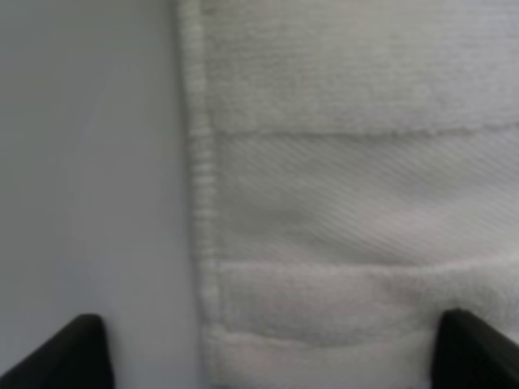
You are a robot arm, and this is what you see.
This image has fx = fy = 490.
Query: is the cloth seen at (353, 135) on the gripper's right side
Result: Yes.
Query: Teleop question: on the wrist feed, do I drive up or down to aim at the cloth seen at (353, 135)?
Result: Up.
